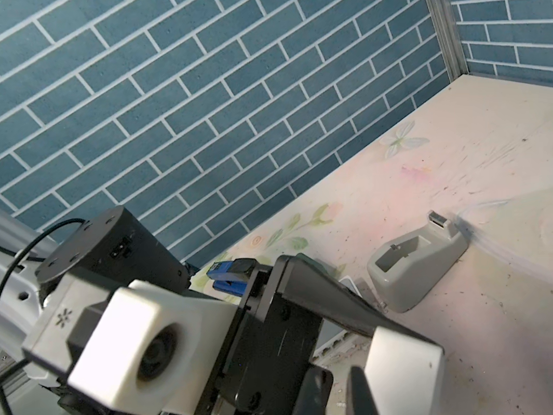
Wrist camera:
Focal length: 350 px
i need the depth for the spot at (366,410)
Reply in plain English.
Looking through the camera, the spot at (366,410) is about 3.0 inches away.
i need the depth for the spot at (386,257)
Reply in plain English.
Looking through the camera, the spot at (386,257) is about 16.2 inches away.
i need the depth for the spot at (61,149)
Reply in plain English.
Looking through the camera, the spot at (61,149) is about 25.8 inches away.
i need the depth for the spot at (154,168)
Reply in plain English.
Looking through the camera, the spot at (154,168) is about 27.7 inches away.
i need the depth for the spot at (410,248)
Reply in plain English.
Looking through the camera, the spot at (410,248) is about 16.5 inches away.
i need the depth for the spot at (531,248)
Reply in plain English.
Looking through the camera, the spot at (531,248) is about 14.0 inches away.
